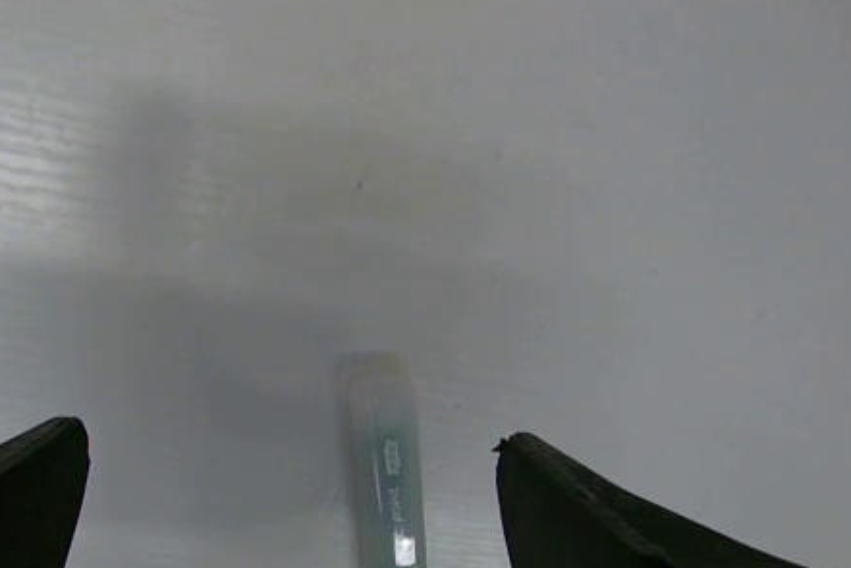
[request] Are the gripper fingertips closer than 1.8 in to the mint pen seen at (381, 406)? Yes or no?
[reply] no
